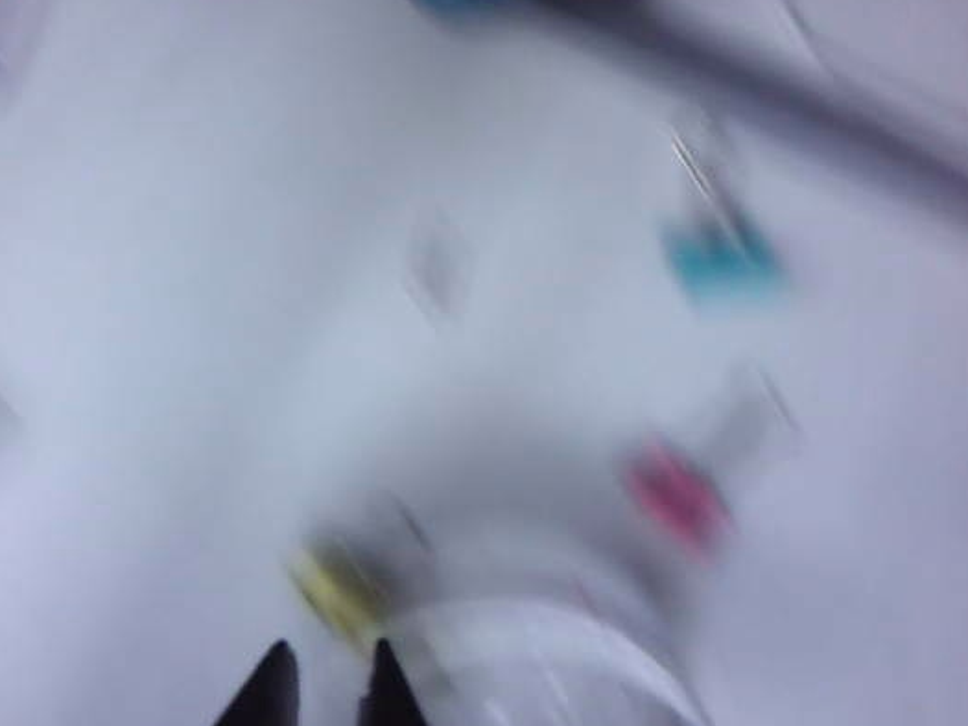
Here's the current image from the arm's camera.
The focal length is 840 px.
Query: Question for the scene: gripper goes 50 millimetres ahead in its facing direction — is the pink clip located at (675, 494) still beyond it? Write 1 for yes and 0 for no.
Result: 1
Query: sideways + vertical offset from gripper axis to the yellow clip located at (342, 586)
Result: The sideways and vertical offset from the gripper's axis to the yellow clip located at (342, 586) is 1.4 centimetres left and 10.1 centimetres down.
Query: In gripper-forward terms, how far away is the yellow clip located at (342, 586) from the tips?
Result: Depth-wise, along the approach, the yellow clip located at (342, 586) lies in front of the fingers by 9.7 centimetres.
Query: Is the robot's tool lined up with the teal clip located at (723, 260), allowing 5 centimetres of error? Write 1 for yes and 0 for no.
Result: 0
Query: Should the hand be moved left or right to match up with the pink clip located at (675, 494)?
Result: In the photo, the pink clip located at (675, 494) is found to the right of the gripper.
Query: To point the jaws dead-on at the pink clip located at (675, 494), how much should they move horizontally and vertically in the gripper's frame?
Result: Aligning the claw with the pink clip located at (675, 494) in the gripper frame takes 7.7 centimetres right and 7.5 centimetres down.
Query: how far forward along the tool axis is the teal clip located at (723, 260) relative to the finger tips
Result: Looking down the gripper's axis, the fingertips are behind the teal clip located at (723, 260) by 15.2 centimetres.
